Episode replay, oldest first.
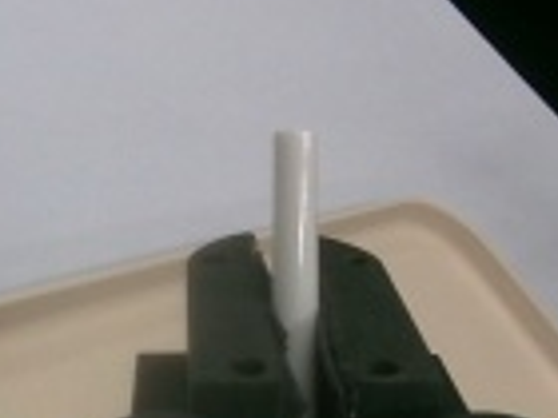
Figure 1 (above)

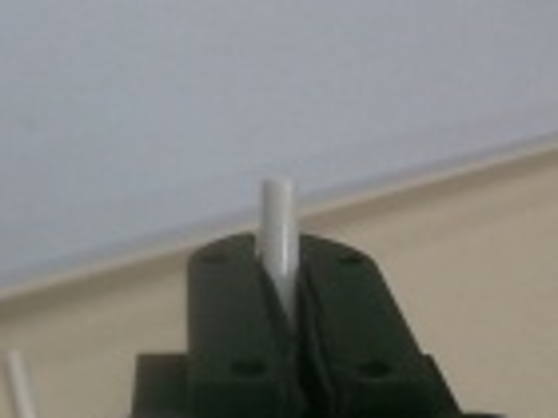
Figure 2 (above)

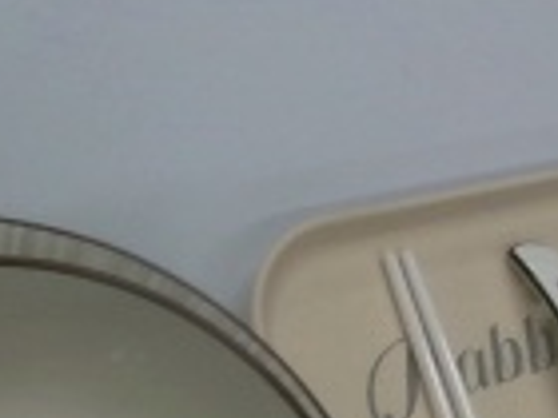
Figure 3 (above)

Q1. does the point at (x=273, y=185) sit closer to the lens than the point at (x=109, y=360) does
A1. No

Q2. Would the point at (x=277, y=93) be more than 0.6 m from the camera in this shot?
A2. No

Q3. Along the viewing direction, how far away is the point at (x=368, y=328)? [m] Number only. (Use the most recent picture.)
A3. 0.239

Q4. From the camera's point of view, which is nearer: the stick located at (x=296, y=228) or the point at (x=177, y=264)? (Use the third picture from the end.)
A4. stick located at (x=296, y=228)

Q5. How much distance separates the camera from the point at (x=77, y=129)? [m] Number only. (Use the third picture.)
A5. 0.241

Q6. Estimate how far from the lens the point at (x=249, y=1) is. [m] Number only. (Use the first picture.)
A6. 0.455

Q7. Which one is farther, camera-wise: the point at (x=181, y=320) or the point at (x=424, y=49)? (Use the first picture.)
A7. point at (x=424, y=49)

